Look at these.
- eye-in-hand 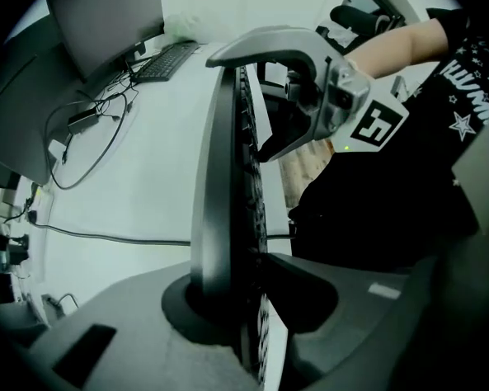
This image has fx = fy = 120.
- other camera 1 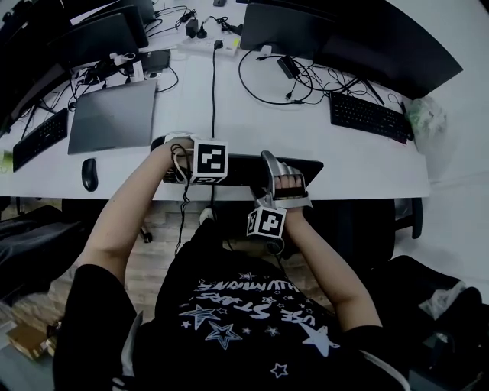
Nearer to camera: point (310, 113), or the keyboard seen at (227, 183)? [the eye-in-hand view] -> That's the keyboard seen at (227, 183).
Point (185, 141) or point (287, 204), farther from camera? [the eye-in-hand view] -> It would be point (287, 204).
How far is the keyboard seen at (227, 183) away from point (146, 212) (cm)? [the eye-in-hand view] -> Straight line: 17.6 cm.
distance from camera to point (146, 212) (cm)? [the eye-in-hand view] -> Maybe 16.0 cm.
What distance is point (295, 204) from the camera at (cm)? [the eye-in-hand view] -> Point (295, 204) sits about 105.4 cm away.
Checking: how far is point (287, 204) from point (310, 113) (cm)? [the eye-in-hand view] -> Somewhere around 99.1 cm.
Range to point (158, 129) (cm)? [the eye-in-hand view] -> Approximately 20.6 cm.
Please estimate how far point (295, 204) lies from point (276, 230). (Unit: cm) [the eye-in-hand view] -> Around 96.0 cm, point to point.
